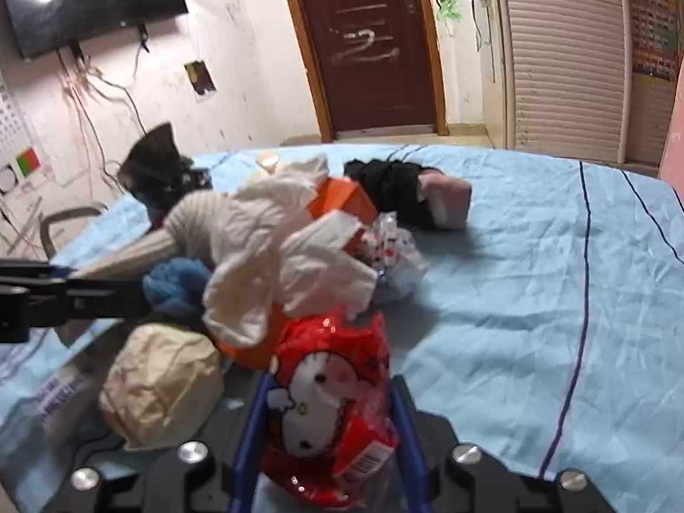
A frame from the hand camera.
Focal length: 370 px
### Would a finger opening of 2 centimeters be wide enough for the red Hello Kitty snack wrapper?
No.

### Does moving the orange box seen at [337, 193] to where the red Hello Kitty snack wrapper is mean moving it farther from the camera or closer to the camera?
closer

### Is the orange box seen at [337, 193] down or up from the red Hello Kitty snack wrapper, going by the image?
up

